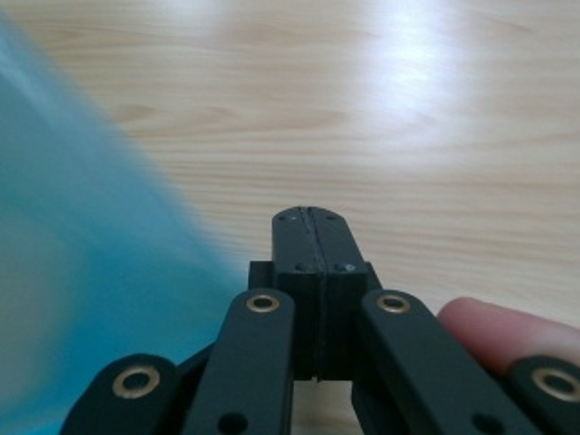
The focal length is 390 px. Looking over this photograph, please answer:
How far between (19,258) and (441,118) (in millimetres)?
167

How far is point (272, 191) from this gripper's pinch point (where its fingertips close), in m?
0.036

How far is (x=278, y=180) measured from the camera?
145 millimetres

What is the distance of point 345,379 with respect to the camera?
3.28 inches

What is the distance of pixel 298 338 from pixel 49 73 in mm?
196

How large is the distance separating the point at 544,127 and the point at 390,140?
0.188ft

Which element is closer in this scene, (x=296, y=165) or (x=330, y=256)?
(x=330, y=256)

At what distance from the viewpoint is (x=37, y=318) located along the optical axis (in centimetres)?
12.5

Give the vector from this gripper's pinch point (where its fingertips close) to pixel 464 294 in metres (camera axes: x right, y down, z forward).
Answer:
(0.047, 0.014, 0.002)

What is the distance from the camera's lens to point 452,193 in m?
0.137

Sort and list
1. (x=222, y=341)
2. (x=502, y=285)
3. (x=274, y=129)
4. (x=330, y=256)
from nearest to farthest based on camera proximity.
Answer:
(x=222, y=341) → (x=330, y=256) → (x=502, y=285) → (x=274, y=129)

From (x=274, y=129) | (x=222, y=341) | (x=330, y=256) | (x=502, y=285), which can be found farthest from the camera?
(x=274, y=129)

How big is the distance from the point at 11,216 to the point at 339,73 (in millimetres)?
149

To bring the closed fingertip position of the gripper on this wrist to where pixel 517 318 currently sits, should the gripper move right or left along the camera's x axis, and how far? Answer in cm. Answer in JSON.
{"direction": "right", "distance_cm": 3.7}

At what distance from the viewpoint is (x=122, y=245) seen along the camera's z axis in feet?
0.444

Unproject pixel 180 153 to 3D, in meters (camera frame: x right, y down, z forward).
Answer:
(-0.044, -0.026, 0.156)

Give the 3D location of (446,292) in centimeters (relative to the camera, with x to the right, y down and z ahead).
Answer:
(4.5, 2.2, 11.6)

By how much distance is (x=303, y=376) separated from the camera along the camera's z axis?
84mm

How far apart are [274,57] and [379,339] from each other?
15.9 cm

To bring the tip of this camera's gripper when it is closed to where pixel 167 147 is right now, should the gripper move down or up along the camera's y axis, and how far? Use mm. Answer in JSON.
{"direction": "up", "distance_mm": 37}

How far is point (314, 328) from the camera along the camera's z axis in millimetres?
83

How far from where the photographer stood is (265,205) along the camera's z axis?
0.139 meters

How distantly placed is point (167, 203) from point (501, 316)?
111 millimetres

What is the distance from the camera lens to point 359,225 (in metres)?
0.131

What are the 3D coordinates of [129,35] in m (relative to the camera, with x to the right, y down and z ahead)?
(-0.088, -0.100, 0.211)

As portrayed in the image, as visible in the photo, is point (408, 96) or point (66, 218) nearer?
point (66, 218)
